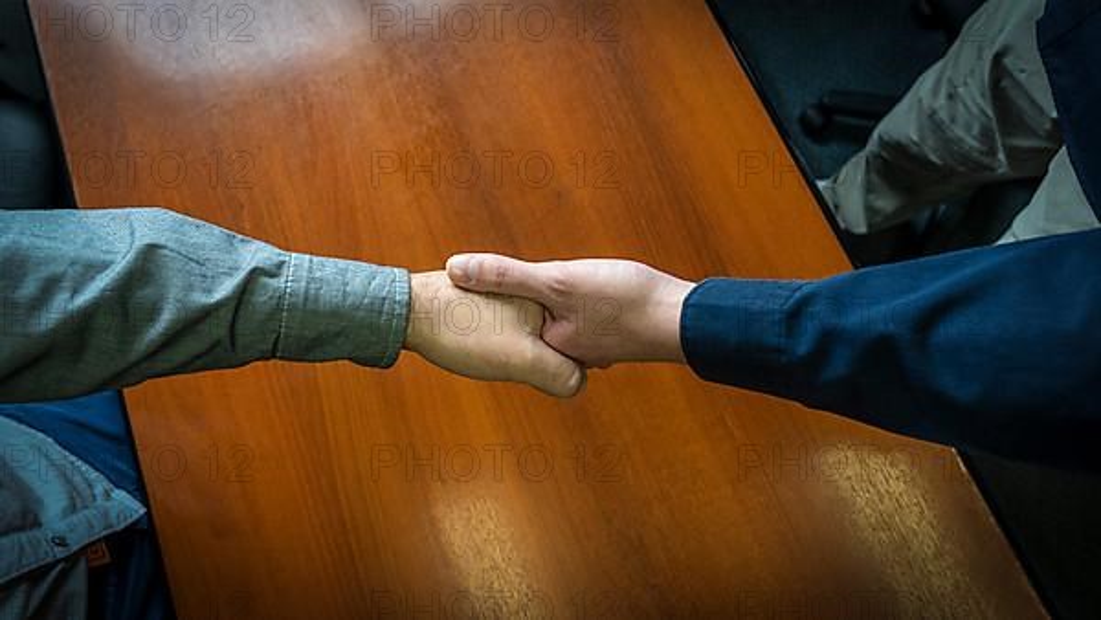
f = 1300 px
Relative to the camera, the shirt cuff at 342,312 sits at a depth of 66 centimetres.
The shirt cuff at 342,312 measures 6 centimetres across.
